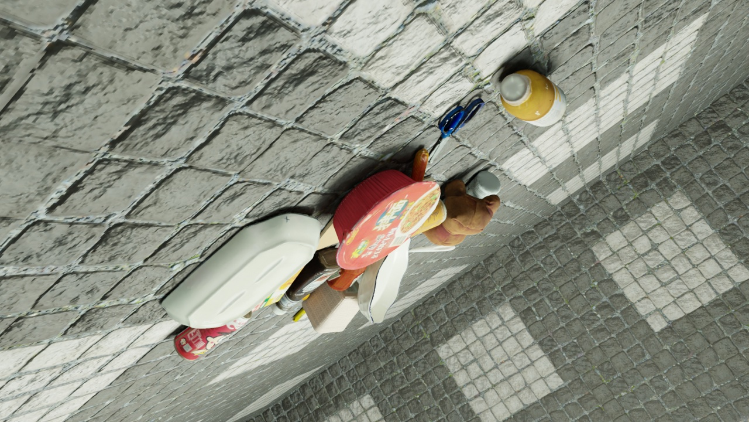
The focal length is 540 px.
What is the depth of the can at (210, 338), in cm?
90.7
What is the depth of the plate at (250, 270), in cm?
77.0
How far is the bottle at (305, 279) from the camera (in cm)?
102.8
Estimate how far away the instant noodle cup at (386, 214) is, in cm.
82.1
